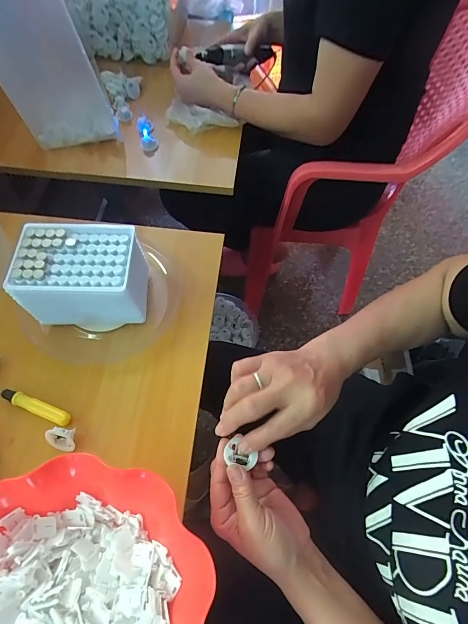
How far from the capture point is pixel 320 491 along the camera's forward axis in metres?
0.497

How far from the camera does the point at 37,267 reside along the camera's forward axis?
0.381 m

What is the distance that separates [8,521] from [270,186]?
0.779 meters

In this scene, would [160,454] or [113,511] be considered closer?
[113,511]

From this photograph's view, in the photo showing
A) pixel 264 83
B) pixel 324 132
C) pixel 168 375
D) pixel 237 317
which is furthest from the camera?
pixel 264 83

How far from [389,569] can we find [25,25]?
2.547 feet

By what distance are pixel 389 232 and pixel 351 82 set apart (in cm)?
94.9

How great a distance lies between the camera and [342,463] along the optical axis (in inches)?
18.66

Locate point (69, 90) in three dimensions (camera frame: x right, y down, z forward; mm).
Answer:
(-262, -336, 605)

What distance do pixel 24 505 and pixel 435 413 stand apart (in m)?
0.380

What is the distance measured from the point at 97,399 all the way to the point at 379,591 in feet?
1.145

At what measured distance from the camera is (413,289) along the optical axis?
1.425ft

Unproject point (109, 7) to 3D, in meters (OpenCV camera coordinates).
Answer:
(-0.243, -0.565, 0.770)

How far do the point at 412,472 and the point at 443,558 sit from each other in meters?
0.074

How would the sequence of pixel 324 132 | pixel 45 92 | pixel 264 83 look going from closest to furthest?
pixel 45 92 < pixel 324 132 < pixel 264 83

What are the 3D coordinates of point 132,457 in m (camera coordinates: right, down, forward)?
(-0.108, 0.155, 0.342)

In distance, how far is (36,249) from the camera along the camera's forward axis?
1.296 feet

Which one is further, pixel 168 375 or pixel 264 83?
pixel 264 83

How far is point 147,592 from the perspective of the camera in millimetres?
257

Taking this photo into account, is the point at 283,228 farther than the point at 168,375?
Yes

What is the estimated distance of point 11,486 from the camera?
26.9cm

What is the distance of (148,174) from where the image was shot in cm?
80.9

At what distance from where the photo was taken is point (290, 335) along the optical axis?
112.1cm
